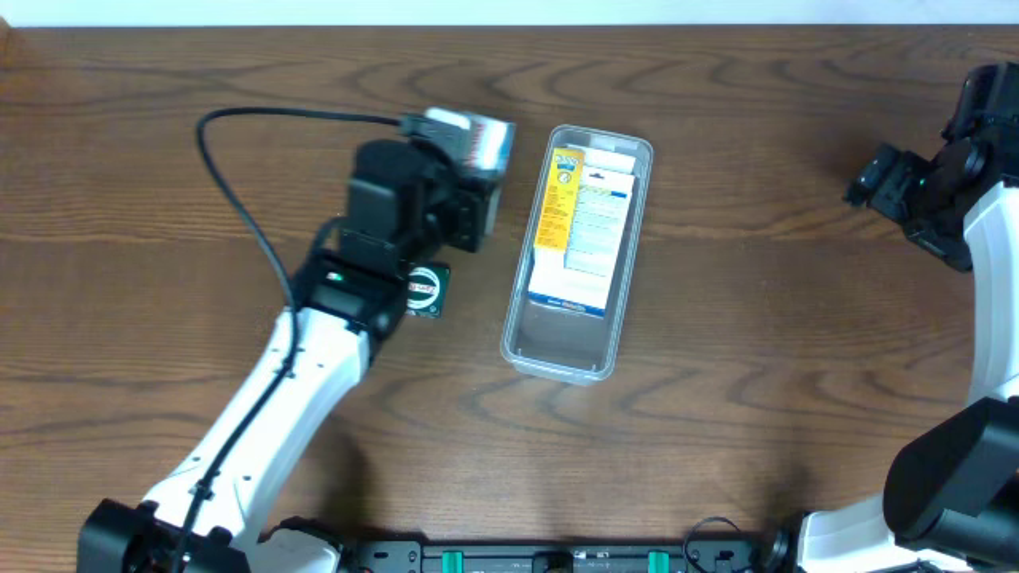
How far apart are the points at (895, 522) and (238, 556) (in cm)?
41.5
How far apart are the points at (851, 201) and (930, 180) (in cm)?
10.5
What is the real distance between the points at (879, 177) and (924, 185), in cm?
7.5
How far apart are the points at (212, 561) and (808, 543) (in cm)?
51.8
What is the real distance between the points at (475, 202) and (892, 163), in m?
0.419
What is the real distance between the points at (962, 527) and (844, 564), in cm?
17.2
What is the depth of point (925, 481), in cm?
45.8
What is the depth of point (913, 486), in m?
0.473
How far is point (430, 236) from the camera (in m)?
0.646
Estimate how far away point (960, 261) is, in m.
0.708
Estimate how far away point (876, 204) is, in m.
0.706
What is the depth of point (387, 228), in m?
0.563
